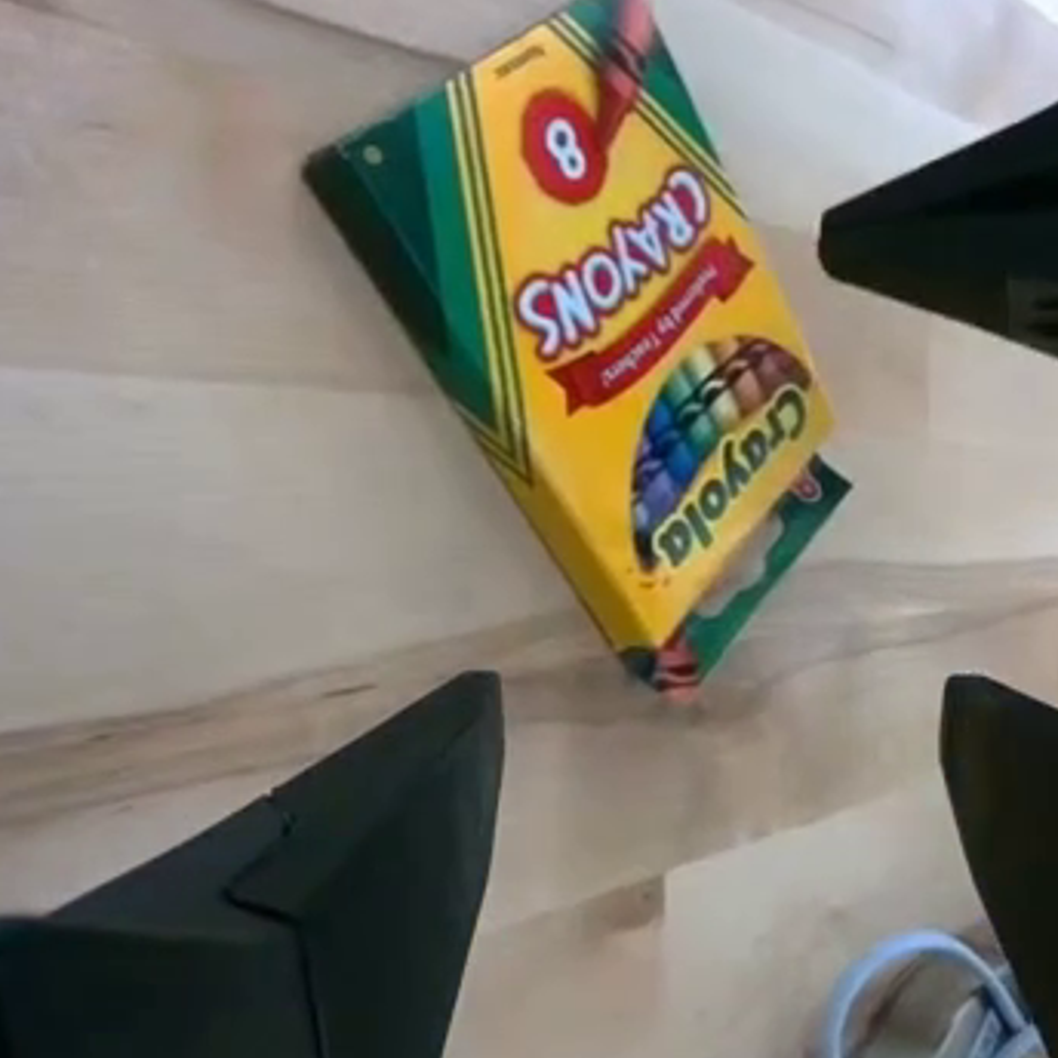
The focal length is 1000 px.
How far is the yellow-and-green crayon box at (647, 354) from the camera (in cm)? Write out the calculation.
Actual span ≈ 10.9 cm
Endpoints: (464, 70), (786, 568)
Apparent span = √((786 − 464)² + (568 − 70)²) = 593 px
Depth = focal length × actual span / apparent span = 1000 × 10.9 / 593 = 18.4 cm
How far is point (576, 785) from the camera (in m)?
0.179
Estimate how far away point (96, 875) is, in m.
0.125
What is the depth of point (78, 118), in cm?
12.3
